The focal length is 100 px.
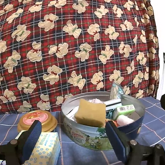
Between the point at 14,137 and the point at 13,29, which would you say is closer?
the point at 14,137

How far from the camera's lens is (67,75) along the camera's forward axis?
0.382 meters

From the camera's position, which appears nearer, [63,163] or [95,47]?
[63,163]

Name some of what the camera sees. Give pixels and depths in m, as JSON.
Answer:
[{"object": "round cookie tin", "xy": [88, 137], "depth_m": 0.188}, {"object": "yellow tissue pack", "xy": [41, 160], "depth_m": 0.106}, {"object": "yellow sponge", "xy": [90, 114], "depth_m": 0.178}, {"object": "pink label", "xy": [41, 116], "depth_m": 0.252}]

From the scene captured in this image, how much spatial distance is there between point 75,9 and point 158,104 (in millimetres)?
573

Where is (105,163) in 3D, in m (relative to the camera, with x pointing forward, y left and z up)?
(0.148, -0.051, -0.159)

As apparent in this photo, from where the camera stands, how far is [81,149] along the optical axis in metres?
0.193

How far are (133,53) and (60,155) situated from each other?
0.501 meters

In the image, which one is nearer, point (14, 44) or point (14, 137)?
point (14, 137)

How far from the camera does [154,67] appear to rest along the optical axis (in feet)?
1.532

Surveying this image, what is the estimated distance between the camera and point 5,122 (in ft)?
0.914

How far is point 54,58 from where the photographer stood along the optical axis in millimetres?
355

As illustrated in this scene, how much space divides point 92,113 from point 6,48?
37.4 cm

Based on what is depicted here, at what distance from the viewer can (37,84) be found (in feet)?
1.162

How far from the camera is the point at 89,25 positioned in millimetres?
369

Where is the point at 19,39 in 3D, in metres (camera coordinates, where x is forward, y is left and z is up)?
(0.292, 0.226, 0.169)

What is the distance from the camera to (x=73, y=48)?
14.48 inches

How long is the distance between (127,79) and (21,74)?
18.22 inches
